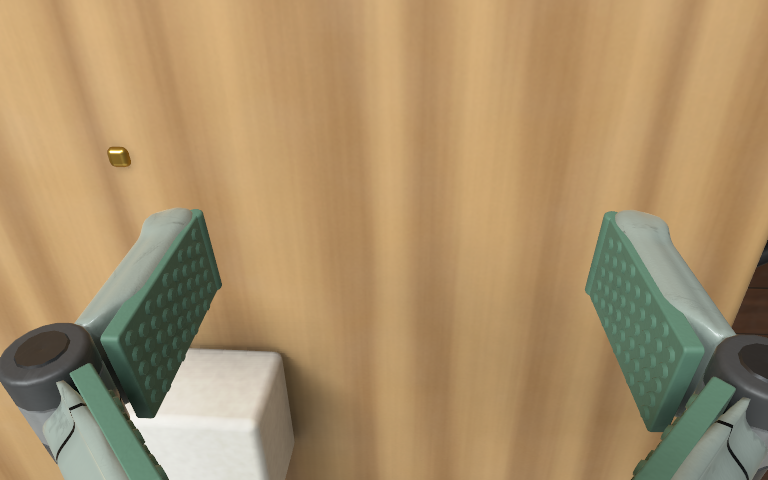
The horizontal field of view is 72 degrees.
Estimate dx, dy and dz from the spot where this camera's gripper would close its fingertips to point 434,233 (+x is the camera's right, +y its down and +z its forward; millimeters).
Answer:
(20, -5, 122)

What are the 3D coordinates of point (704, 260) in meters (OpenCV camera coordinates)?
(0.153, 0.010, 0.254)

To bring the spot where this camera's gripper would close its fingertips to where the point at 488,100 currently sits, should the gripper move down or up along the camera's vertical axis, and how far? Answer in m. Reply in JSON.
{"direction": "up", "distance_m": 0.060}

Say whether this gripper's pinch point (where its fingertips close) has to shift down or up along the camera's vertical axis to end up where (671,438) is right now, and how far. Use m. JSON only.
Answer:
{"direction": "down", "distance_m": 0.027}

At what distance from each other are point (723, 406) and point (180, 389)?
10.13 inches

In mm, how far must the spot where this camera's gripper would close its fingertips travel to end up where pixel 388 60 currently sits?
111

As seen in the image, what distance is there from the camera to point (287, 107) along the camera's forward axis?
0.759 feet

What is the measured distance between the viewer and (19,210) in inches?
10.61

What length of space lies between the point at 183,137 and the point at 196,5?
0.190ft

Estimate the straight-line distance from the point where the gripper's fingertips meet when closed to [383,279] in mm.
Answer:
139

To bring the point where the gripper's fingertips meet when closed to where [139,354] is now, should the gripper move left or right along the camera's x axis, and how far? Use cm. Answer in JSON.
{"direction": "left", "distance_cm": 5.1}

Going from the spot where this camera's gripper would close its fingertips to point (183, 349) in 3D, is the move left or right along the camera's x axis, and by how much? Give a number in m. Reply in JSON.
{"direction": "left", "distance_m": 0.050}

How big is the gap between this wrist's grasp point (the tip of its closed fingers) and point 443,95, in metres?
0.109

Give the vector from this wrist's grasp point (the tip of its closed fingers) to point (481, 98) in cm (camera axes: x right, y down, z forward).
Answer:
(3.7, -6.1, 8.7)

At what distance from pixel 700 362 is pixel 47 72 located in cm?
26.2

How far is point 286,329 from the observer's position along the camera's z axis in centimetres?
29.6

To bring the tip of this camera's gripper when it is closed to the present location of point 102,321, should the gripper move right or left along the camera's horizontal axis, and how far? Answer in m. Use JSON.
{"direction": "left", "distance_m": 0.058}

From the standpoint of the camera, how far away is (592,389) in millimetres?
302

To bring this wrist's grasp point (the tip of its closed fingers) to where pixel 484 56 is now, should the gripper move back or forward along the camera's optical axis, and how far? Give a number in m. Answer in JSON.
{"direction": "forward", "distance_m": 0.078}

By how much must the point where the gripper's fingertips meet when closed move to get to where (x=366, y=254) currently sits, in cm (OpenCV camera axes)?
(-1.3, 0.5, 13.1)
